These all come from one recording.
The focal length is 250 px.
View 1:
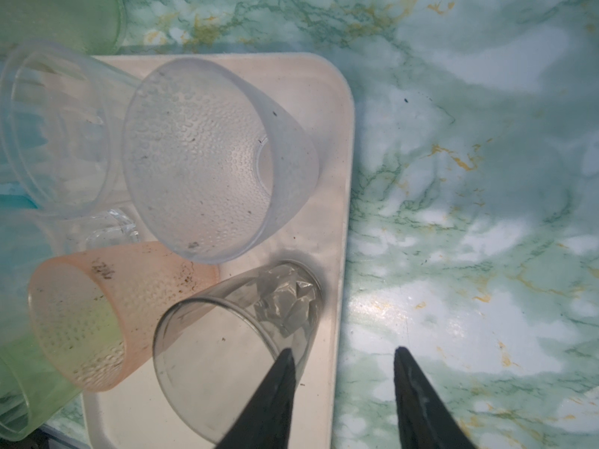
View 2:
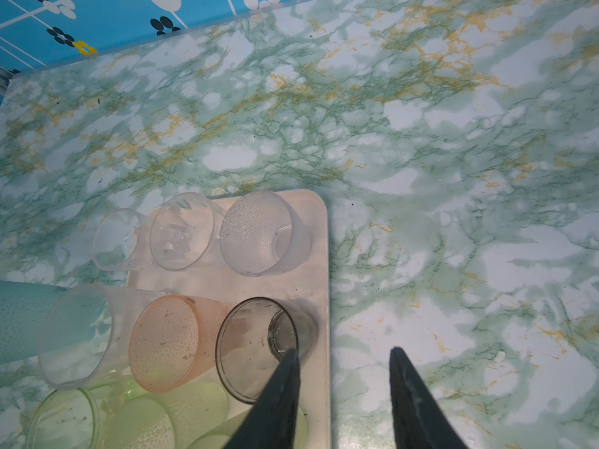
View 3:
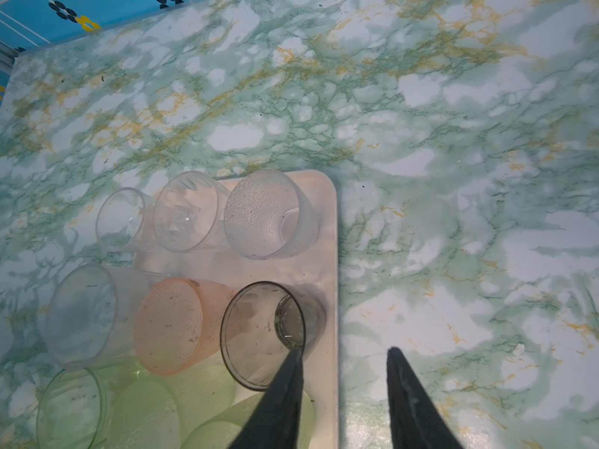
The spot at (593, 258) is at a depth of 18 cm.
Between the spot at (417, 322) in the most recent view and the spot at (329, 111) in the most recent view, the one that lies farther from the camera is the spot at (329, 111) in the most recent view.
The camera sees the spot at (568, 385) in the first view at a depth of 13 cm.
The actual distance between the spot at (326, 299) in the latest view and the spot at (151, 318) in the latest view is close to 16 cm.
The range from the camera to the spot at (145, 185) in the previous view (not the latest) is 42 cm.
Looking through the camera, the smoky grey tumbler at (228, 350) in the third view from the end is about 18 cm away.
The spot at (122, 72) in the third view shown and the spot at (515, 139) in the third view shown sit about 60 cm from each other.
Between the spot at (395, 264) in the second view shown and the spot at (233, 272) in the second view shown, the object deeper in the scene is the spot at (233, 272) in the second view shown.
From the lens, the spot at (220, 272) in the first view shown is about 22 cm away.
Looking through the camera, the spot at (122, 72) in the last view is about 48 cm away.
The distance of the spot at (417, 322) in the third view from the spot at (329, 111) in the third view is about 25 cm.
